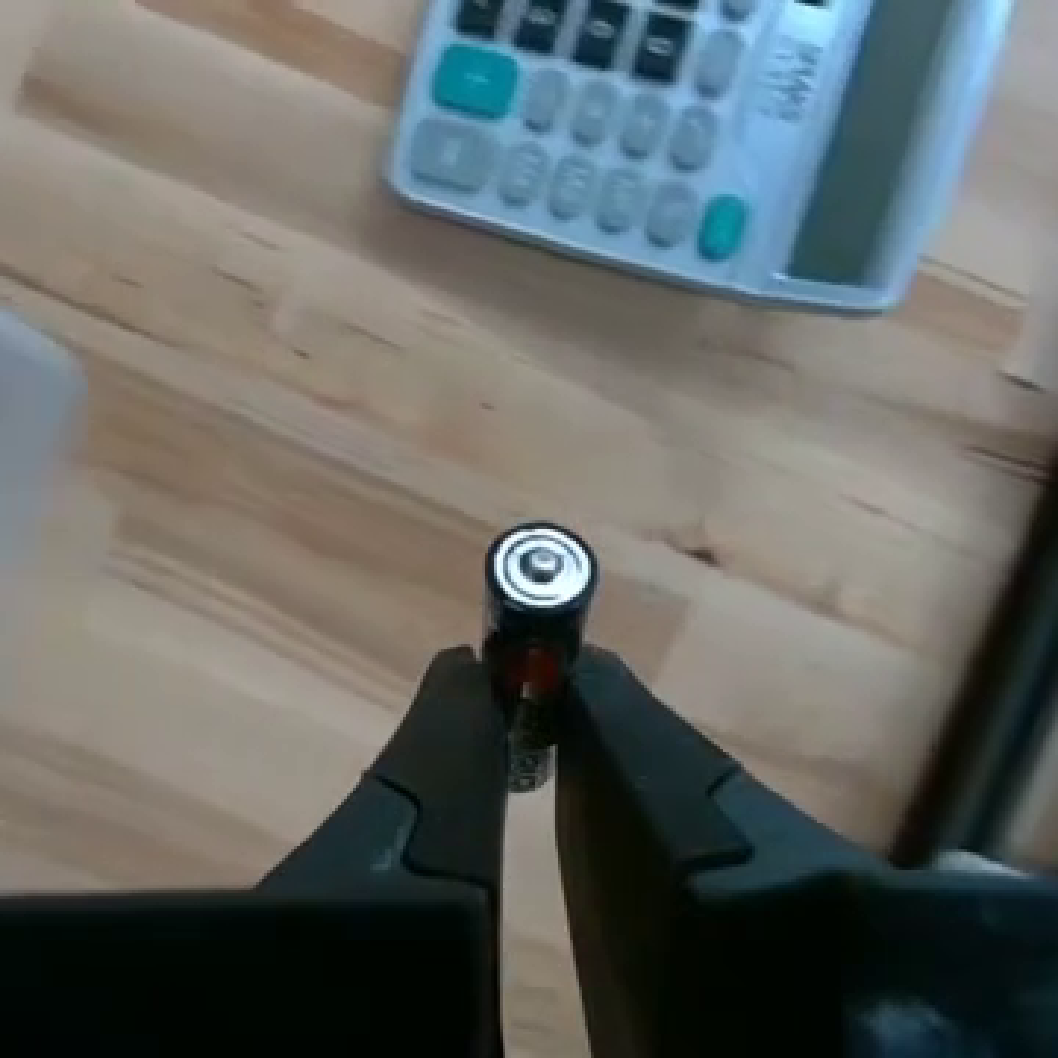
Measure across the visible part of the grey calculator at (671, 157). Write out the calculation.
Real span ≈ 15.1 cm
Endpoints: (392, 157), (965, 157)
Apparent span = 965 - 392 = 573 px
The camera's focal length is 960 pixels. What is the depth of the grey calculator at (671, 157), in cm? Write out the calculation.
Distance = focal length * real span / apparent span = 960 * 15.1 / 573 = 25.3 cm
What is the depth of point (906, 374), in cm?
28.8
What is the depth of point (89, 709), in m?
0.288
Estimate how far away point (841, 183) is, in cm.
25.2
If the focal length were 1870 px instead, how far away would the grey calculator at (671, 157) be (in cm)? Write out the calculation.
Distance = focal length * real span / apparent span = 1870 * 15.1 / 573 = 49.3 cm
